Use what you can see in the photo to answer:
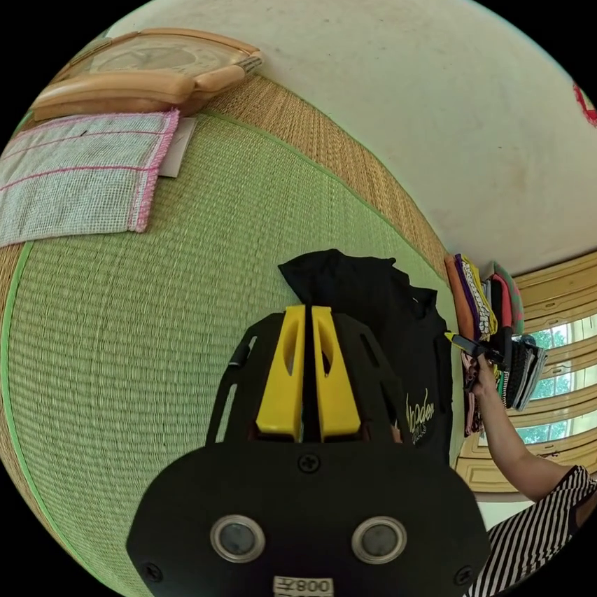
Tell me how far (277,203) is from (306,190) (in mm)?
73

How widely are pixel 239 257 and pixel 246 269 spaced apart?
15 mm

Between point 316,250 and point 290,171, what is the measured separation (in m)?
0.140

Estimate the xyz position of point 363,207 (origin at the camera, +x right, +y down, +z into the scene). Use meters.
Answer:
(0.138, -0.199, 0.389)

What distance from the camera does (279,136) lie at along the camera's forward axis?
28.4cm

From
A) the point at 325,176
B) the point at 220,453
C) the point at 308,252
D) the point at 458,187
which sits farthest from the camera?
the point at 458,187

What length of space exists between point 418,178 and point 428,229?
26.6 cm

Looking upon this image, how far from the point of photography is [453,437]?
1.666 feet

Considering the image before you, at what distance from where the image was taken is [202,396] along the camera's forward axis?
0.458 feet

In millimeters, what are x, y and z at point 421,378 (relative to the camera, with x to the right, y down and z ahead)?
(295, 187, 388)

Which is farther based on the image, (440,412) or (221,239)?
(440,412)

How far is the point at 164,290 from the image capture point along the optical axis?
0.144 metres

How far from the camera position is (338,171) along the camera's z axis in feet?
1.203

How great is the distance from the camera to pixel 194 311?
0.156 m

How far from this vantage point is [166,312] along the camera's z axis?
0.141m

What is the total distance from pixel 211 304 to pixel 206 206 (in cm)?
10.4

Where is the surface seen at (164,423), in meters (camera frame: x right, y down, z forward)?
(-0.107, 0.095, 0.114)

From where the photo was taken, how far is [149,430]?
0.104 m

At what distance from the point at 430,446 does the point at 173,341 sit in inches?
24.44

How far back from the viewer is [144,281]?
0.134 meters

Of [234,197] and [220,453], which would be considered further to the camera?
[234,197]

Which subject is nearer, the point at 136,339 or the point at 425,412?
the point at 136,339

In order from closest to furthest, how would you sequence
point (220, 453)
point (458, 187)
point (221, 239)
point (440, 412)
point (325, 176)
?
point (220, 453) < point (221, 239) < point (325, 176) < point (440, 412) < point (458, 187)
